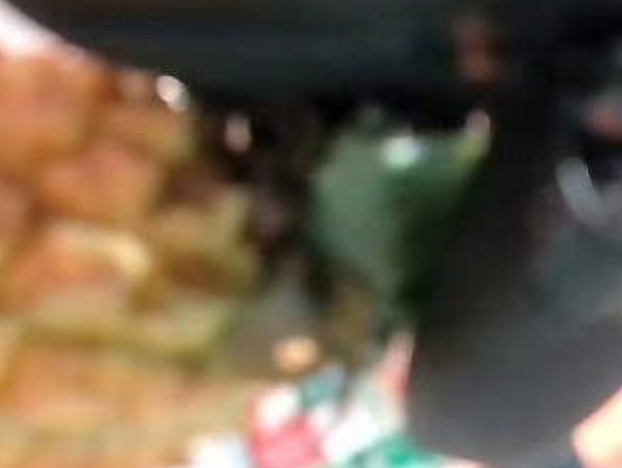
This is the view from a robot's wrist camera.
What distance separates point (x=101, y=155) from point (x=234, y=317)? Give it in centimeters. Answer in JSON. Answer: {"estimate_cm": 3.5}
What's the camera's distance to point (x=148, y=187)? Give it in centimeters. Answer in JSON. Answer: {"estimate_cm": 9.4}
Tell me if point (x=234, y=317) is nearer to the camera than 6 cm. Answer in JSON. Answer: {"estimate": false}
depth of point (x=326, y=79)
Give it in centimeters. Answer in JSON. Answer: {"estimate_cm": 6.5}
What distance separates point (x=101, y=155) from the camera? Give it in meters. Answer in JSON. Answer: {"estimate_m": 0.094}
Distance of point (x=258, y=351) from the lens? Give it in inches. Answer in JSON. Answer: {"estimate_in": 4.0}
